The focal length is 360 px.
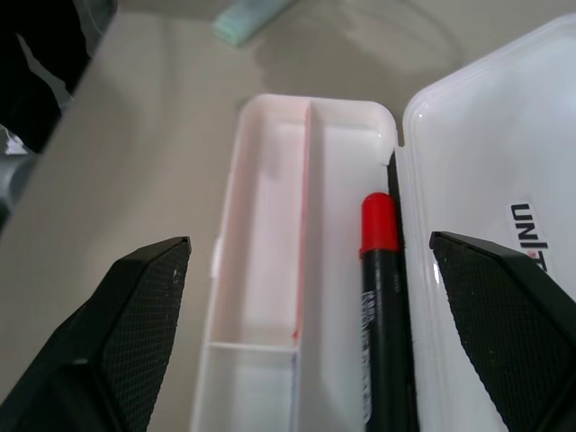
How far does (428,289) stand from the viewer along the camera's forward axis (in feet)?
0.49

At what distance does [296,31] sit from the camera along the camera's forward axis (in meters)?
0.25

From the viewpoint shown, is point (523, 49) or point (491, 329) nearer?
point (491, 329)

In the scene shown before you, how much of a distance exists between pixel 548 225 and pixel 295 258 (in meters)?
0.10

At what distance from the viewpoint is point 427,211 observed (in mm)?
163

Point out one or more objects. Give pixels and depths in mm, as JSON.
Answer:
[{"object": "green marker", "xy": [254, 18], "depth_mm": 256}]

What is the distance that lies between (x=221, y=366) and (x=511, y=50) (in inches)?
7.25

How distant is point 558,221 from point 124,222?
7.79 inches

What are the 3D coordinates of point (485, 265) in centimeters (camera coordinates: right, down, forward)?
(4.4, 1.0, 7.7)

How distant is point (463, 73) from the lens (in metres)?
0.16

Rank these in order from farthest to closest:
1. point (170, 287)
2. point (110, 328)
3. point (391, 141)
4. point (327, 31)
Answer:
point (327, 31)
point (391, 141)
point (170, 287)
point (110, 328)

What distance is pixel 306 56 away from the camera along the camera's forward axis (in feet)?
0.78

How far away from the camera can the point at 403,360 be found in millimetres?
140

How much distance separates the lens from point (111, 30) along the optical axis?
26.6 centimetres

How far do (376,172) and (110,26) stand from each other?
234mm

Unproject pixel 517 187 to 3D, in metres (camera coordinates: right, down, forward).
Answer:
(0.090, -0.012, 0.135)

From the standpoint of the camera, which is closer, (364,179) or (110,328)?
(110,328)

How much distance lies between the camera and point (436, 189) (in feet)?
0.54
